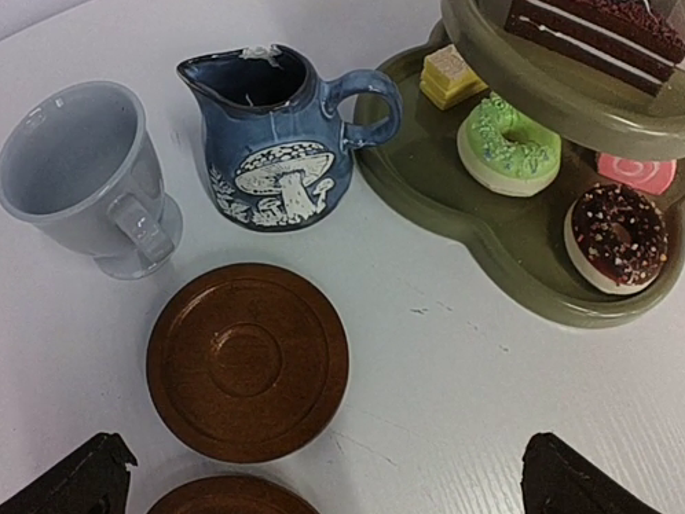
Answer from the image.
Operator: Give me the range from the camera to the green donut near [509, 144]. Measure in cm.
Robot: About 26.1 cm from the camera.
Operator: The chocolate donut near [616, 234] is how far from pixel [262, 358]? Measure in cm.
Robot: It's about 21.0 cm.
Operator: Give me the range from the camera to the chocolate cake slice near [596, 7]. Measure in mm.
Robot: 138 mm or so.
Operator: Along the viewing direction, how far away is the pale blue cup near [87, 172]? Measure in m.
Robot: Close to 0.235 m.
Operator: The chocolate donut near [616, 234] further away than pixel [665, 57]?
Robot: yes
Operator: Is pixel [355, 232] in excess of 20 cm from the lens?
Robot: yes
